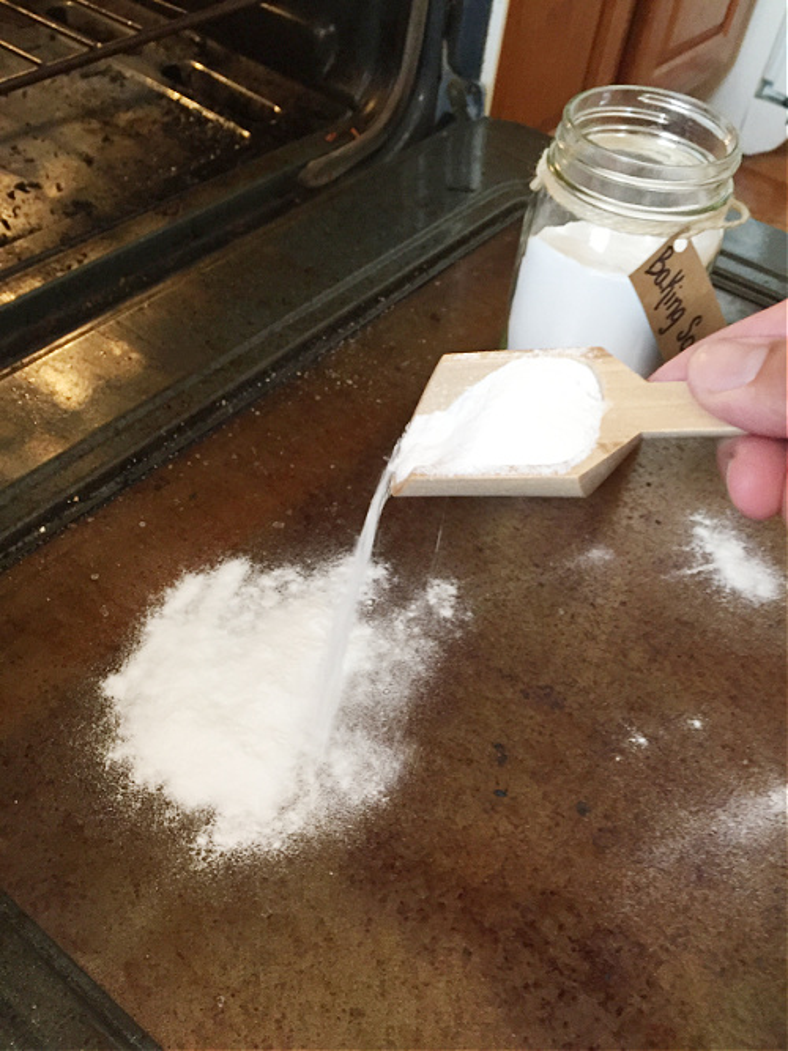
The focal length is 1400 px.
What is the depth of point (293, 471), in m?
0.505
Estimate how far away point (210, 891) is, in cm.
39.9
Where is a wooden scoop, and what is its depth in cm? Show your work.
Position in the image: (615, 426)
Opposite edges: (394, 482), (738, 429)
Span in pixels = √((738 − 394)² + (482 − 429)²) = 348 px
True span ≈ 11.4 cm
Depth = focal length × true span / span in pixels = 1400 × 11.4 / 348 = 45.9 cm
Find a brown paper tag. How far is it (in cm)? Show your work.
Position in the image: (676, 297)
Opposite edges: (665, 241), (686, 349)
Span in pixels = √((686 − 665)² + (349 − 241)²) = 110 px
True span ≈ 3.8 cm
Depth = focal length × true span / span in pixels = 1400 × 3.8 / 110 = 48.4 cm
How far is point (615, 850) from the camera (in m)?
0.416
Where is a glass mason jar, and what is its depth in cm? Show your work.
Position in the image: (618, 215)
Opposite edges: (546, 347), (681, 95)
Span in pixels = √((681 − 546)² + (347 − 95)²) = 286 px
True span ≈ 10.1 cm
Depth = focal length × true span / span in pixels = 1400 × 10.1 / 286 = 49.4 cm
